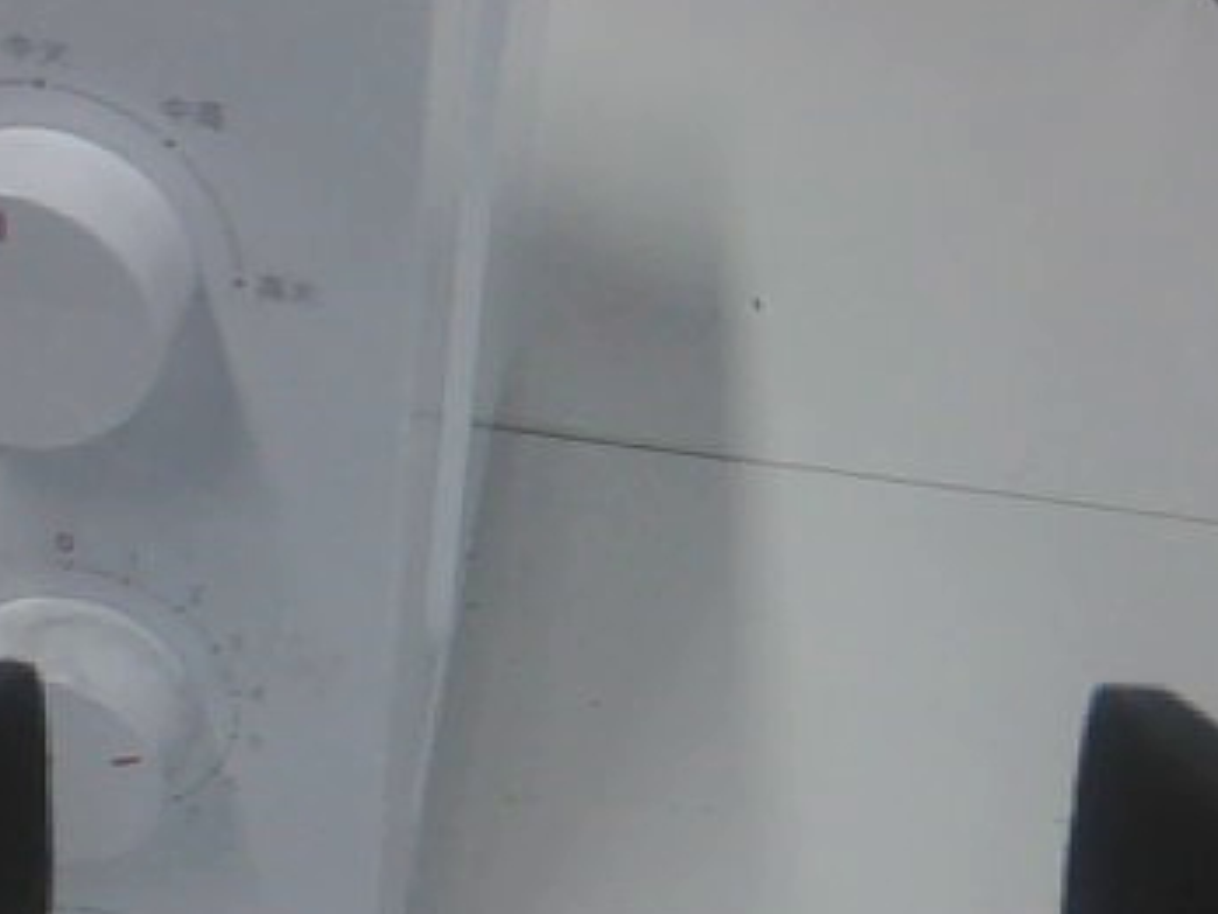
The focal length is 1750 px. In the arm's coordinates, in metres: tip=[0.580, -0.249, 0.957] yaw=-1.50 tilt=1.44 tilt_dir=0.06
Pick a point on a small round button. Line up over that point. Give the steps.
Small round button: at (29, 271)
Going straight down, the gripper lands: below the image
Offset right in the image ≈ -0.062 m
Offset up in the image ≈ 0.095 m
Image right, in the arm's axes = (cos(yaw), sin(yaw)) = (cos(-1.50), sin(-1.50)) = (0.071, -0.997)
Image up, in the arm's axes = (-sin(yaw), cos(yaw)) = (0.997, 0.071)
Move = offset right × image right + offset up × image up = -0.062 × (0.071, -0.997) + 0.095 × (0.997, 0.071) = (0.090, 0.069) m
Target = tip + move = (0.580, -0.249) + (0.090, 0.069) = (0.670, -0.180) m
Length of the move = √(0.090² + 0.069²) = 0.113 m
Already lined up (within 0.02 m)? 0.113 ≥ 0.02, so no
